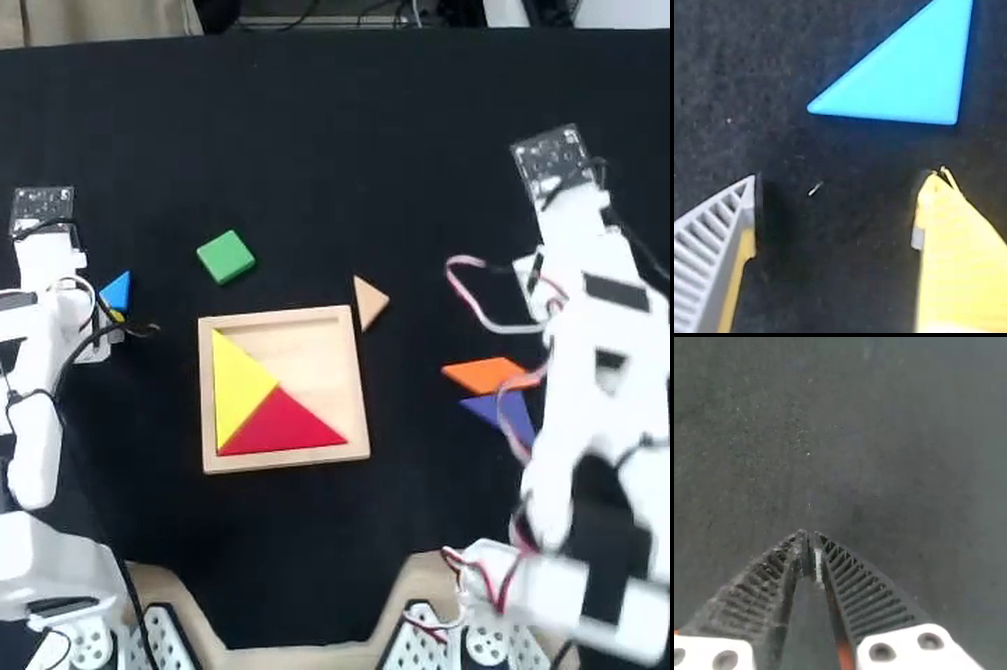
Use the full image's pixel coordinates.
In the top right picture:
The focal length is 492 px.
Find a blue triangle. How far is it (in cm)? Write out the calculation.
Location: (911, 70)
Opposite edges: (887, 37), (957, 121)
Size in pixels = sqrt((957 - 887)^2 + (121 - 37)^2) = 109 px
Actual size ≈ 2.9 cm
Distance from the camera = focal length * actual size / size in pixels = 492 * 2.9 / 109 = 13.1 cm
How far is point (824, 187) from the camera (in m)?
0.137
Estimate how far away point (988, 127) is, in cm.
13.5
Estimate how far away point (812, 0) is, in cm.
13.1
